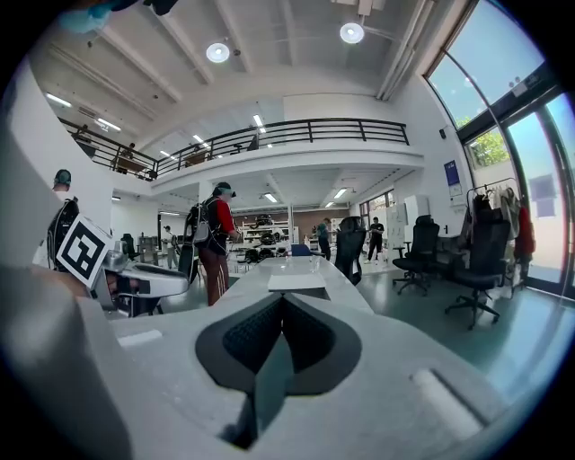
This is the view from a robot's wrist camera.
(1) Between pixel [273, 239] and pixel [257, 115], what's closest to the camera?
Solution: Pixel [273, 239].
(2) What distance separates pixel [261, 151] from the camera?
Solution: About 2.63 metres.
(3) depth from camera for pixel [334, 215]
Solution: About 5.27 metres.
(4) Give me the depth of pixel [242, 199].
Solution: About 4.91 metres.
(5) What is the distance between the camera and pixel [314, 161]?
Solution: About 2.57 metres.
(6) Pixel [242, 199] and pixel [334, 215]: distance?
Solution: About 3.67 metres.
